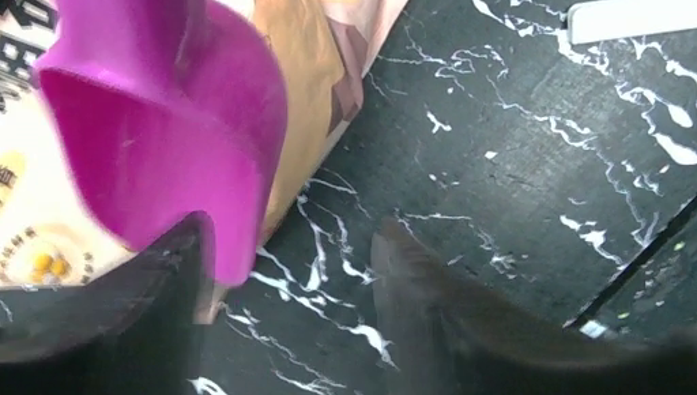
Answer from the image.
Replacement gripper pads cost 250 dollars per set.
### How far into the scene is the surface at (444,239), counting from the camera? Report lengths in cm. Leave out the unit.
35.3

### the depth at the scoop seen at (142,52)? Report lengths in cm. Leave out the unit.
9.7

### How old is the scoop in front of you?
I can't tell the scoop's age from the photo.

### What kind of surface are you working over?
A dark, white-veined marble-look surface

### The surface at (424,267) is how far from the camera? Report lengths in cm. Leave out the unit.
11.1

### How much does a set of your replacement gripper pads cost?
A set of replacement gripper pads costs 250 dollars.

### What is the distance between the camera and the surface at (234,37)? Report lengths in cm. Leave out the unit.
12.6

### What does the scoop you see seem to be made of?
It seems to be made of plastic.

